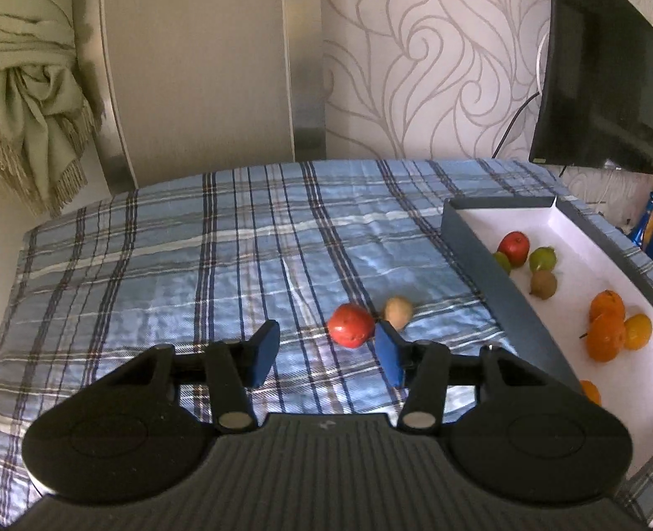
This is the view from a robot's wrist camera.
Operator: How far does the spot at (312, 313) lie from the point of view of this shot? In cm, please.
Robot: approx. 24.0 cm
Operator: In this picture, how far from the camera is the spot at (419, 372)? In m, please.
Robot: approx. 0.084 m
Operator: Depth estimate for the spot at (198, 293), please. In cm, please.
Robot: approx. 25.8 cm
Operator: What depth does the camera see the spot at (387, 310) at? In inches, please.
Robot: approx. 8.8 in
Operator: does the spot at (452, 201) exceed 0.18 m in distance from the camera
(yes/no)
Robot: yes
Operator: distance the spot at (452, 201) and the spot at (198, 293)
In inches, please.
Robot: approx. 10.3 in
